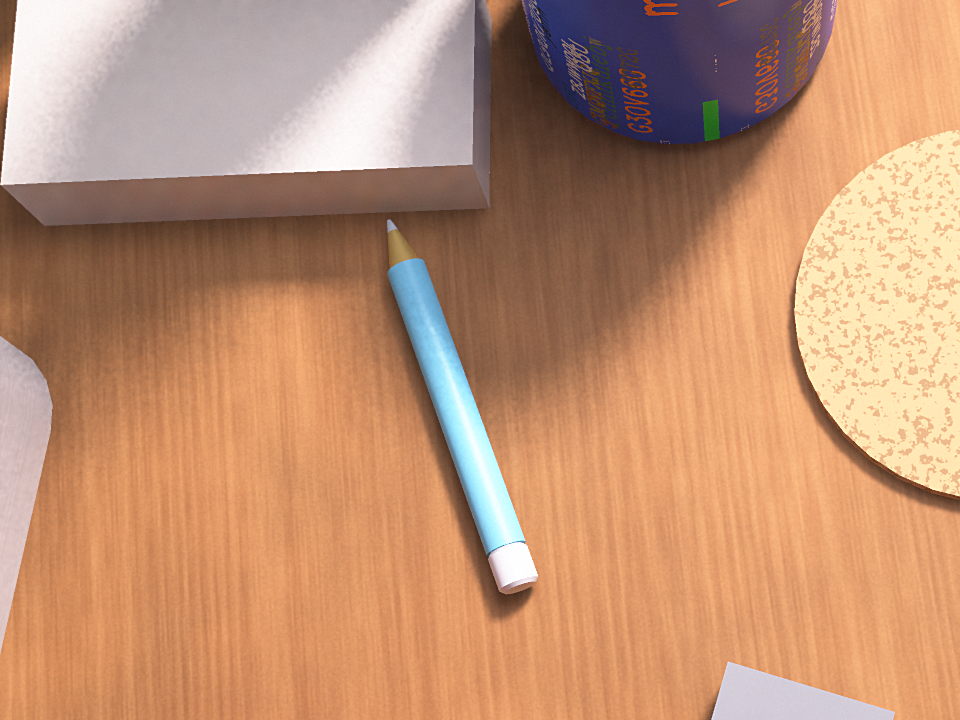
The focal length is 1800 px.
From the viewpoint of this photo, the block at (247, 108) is 18 inches away.
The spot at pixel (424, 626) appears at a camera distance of 17 inches.
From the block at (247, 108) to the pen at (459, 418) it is 4 inches.
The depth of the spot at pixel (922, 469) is 17 inches.
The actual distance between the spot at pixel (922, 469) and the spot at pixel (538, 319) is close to 4 inches.
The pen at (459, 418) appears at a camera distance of 17 inches.
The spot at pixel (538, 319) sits 18 inches from the camera.
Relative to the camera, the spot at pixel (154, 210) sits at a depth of 18 inches.
